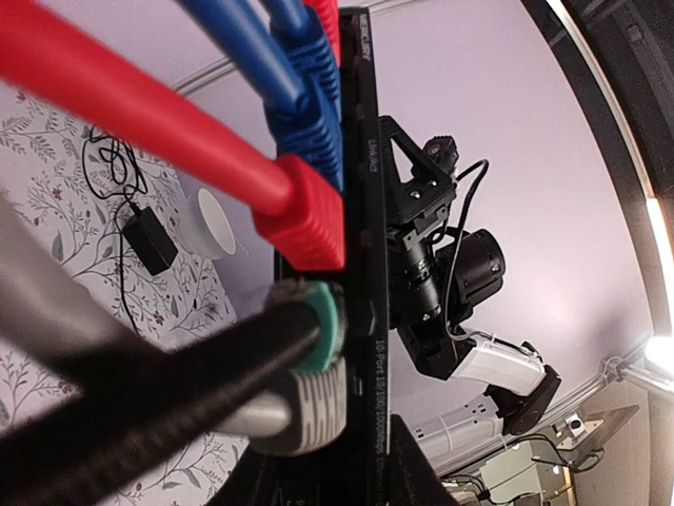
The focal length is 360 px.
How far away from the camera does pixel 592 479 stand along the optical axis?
2.934 meters

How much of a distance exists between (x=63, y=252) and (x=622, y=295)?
1.086 meters

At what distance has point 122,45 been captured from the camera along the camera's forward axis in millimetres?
471

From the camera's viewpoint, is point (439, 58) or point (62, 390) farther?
point (439, 58)

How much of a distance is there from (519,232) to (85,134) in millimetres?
801

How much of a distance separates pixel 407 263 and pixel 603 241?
2.354 feet

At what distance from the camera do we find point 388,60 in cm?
70.6

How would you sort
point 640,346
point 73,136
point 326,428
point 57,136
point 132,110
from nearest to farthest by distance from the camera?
1. point 132,110
2. point 326,428
3. point 57,136
4. point 73,136
5. point 640,346

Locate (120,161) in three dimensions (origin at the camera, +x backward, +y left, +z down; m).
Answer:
(-0.428, 0.295, -0.119)

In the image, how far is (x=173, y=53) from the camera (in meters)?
0.568

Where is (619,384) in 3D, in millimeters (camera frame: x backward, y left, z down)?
(-637, -696, 331)

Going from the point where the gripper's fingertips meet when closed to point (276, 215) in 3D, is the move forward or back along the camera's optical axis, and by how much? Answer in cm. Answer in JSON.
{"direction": "back", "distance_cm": 3.5}

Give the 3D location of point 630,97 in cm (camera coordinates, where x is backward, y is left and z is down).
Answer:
(-167.5, -197.6, -100.1)

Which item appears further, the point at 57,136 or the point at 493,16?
the point at 493,16

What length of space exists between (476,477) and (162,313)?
766 millimetres

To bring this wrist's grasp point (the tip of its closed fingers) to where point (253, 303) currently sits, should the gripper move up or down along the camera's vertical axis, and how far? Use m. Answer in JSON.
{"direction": "down", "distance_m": 0.057}

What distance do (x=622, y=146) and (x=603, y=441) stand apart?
78.10 inches

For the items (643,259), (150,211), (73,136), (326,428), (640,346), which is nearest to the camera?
(326,428)

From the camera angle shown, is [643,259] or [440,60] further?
[643,259]

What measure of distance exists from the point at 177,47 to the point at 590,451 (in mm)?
1155

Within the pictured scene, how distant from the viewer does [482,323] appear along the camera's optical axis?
0.712 meters

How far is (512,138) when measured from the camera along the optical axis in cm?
70.9

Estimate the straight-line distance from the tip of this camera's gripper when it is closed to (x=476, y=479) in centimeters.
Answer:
83.5

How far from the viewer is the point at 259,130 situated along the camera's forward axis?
2.292 ft

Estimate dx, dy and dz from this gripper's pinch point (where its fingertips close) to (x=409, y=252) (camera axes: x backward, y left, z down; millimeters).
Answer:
(-215, -66, -48)

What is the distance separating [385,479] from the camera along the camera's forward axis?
0.069 meters

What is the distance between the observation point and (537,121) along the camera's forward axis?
2.324ft
